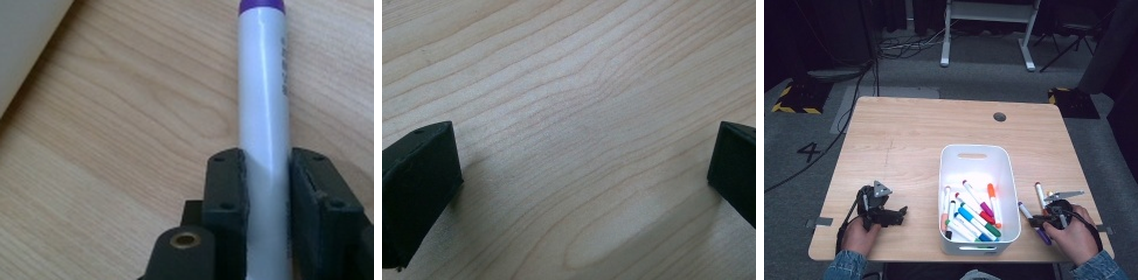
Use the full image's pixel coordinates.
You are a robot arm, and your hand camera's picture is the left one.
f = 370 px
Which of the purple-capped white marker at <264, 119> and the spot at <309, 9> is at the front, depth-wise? purple-capped white marker at <264, 119>
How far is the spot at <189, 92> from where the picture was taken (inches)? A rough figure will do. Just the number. 5
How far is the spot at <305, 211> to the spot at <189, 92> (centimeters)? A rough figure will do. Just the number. 7
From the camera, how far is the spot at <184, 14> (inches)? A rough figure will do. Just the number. 5
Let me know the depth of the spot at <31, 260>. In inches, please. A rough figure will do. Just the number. 5
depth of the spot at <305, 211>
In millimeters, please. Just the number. 75
